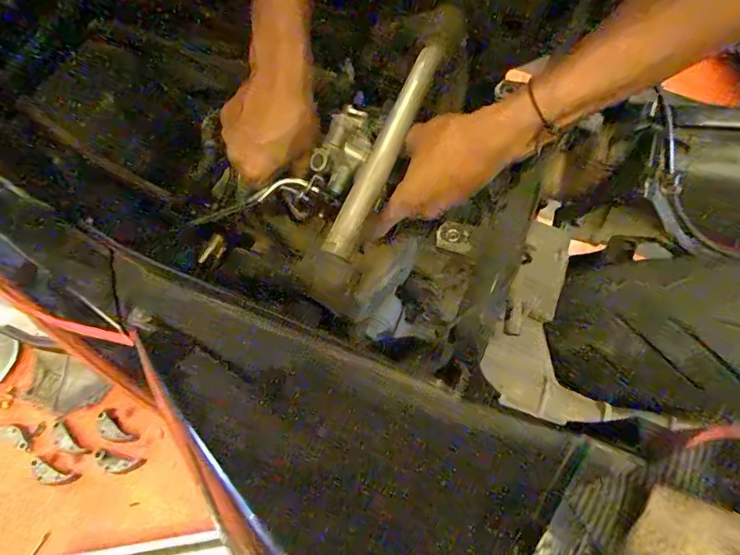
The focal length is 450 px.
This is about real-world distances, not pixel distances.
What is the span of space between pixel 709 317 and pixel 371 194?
1.771 feet

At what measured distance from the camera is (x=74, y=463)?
83.0cm

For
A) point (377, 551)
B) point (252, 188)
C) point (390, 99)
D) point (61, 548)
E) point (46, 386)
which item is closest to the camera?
point (377, 551)

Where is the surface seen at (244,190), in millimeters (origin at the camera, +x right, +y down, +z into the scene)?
(-106, -73, 378)

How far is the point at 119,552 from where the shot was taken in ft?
2.553

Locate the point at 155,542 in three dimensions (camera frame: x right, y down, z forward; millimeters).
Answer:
(-376, 465, 781)

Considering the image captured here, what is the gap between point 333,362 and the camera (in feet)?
0.807

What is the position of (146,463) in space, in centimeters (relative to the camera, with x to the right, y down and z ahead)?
(-42.4, 35.3, 84.4)

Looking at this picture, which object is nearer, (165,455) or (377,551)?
(377,551)

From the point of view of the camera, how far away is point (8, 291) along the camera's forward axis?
30.8cm

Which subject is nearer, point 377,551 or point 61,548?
point 377,551

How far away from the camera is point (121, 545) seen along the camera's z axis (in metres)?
0.785

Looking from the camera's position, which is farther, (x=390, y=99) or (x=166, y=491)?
(x=166, y=491)

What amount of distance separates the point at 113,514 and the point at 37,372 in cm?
32.0

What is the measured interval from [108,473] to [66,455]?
3.63 inches

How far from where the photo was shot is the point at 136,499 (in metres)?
0.821

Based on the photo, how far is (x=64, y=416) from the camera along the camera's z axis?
867 mm

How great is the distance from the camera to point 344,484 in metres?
0.212

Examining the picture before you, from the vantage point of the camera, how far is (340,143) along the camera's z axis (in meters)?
0.389

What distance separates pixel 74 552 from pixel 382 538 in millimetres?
866

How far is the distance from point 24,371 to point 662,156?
114.7cm

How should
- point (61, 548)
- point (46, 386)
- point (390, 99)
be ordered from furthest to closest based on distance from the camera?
point (46, 386) → point (61, 548) → point (390, 99)

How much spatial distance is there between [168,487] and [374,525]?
0.783m
